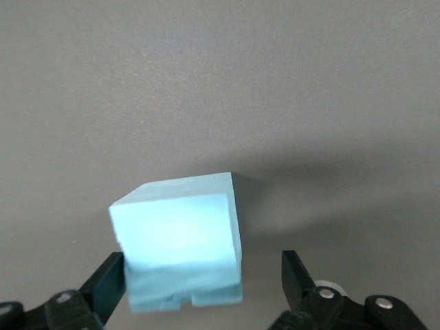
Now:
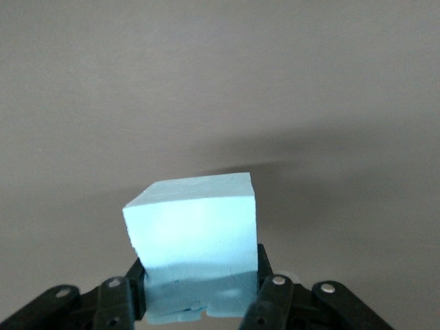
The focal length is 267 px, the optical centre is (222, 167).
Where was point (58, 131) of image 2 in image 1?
[16, 125]
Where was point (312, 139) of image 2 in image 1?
[392, 109]
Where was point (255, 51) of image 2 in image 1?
out of view
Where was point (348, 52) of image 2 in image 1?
out of view
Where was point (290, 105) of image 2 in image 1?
[354, 60]
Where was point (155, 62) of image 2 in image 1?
[151, 13]
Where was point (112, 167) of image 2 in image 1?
[95, 173]
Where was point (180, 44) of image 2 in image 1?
out of view
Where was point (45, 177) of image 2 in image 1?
[1, 193]
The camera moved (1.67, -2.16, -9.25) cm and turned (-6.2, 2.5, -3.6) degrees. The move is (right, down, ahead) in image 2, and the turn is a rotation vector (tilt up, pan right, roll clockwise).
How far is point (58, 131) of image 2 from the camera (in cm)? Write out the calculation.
In image 1: (16, 125)
Lens distortion: small
Without the rotation = (16, 125) rotated by (6.2, -2.5, 3.6) degrees = (-5, 78)
Disparity in x = -5 - 58 = -63 px
Pixels from centre = -5 - 222 = -227 px
Depth = (focal length · move right - pixels from centre · move ahead) / disparity = (267 · 1.67 - (-227) · (-9.25)) / (-63) = (445.89 - 2099.75) / (-63) = -1653.86 / (-63) = 26.3 cm
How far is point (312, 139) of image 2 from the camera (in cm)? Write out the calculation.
In image 1: (392, 109)
Lens distortion: small
Without the rotation = (392, 109) rotated by (6.2, -2.5, 3.6) degrees = (385, 91)
Disparity in x = 385 - 312 = 73 px
Pixels from centre = 385 - 222 = 163 px
Depth = (focal length · move right - pixels from centre · move ahead) / disparity = (267 · 1.67 - 163 · (-9.25)) / 73 = (445.89 - (-1507.75)) / 73 = 1953.64 / 73 = 26.8 cm
